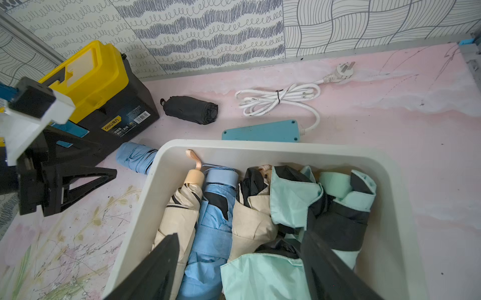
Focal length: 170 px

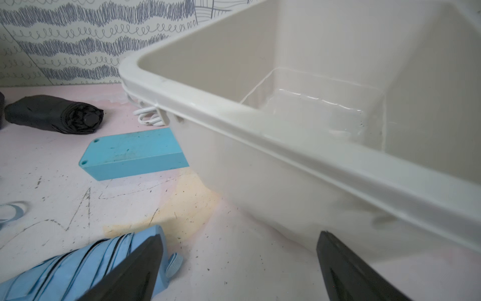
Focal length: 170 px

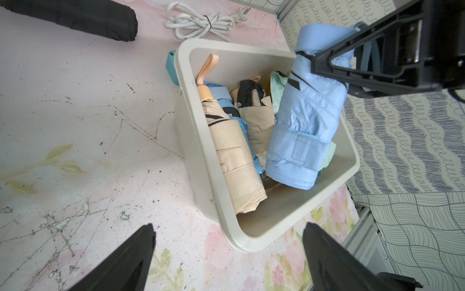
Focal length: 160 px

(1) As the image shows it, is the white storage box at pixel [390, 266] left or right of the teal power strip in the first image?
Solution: right
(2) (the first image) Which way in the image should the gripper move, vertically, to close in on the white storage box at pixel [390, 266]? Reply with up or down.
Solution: down
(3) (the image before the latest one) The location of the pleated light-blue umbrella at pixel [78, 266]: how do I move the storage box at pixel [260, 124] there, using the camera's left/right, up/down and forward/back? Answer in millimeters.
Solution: left 135, down 95, forward 67
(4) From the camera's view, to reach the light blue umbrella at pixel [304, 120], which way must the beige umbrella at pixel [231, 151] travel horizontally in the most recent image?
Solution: right
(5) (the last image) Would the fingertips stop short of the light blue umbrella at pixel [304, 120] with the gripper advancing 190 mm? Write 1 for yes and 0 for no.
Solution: 0
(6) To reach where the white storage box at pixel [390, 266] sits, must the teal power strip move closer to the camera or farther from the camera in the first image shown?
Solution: closer
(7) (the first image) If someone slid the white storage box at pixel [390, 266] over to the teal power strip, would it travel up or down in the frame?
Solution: up
